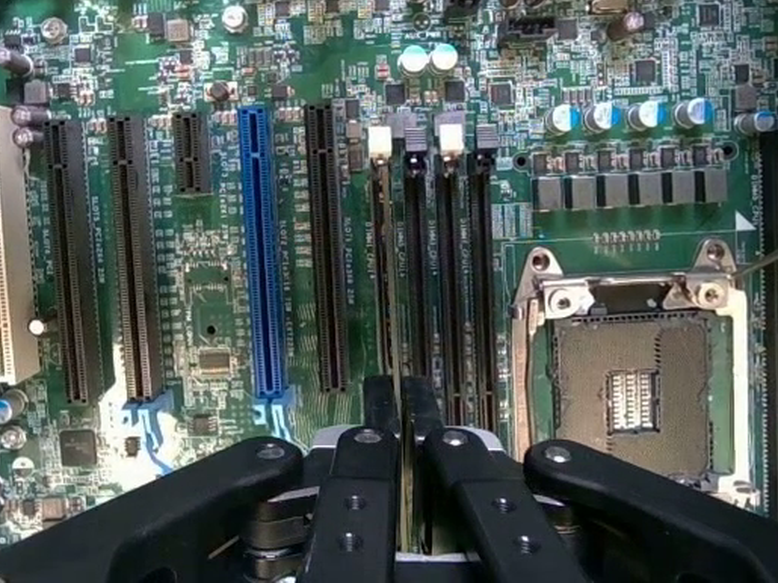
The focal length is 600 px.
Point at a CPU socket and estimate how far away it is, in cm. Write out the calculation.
Pixel: (635, 385)
Edge pixels: (512, 382), (748, 371)
Apparent span = √((748 - 512)² + (382 - 371)²) = 236 px
Real span ≈ 7.8 cm
Depth = focal length · real span / apparent span = 600 · 7.8 / 236 = 19.8 cm
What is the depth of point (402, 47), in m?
0.191
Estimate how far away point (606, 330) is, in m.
0.192
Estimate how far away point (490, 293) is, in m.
0.191
